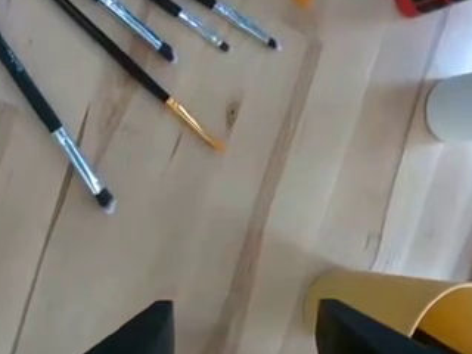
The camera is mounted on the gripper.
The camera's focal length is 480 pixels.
**Question:** If this photo were printed on thin paper and viewed through the back against a light, would the thin black-handled brush seen at (2, 49) appear to the left or right of the dark-handled brush seen at (241, 22)?
**Answer:** Right.

**Question:** After swapping the thin black-handled brush seen at (2, 49) with the dark-handled brush seen at (241, 22), is the thin black-handled brush seen at (2, 49) on the right or left side of the dark-handled brush seen at (241, 22), as seen by the camera?
**Answer:** Right.

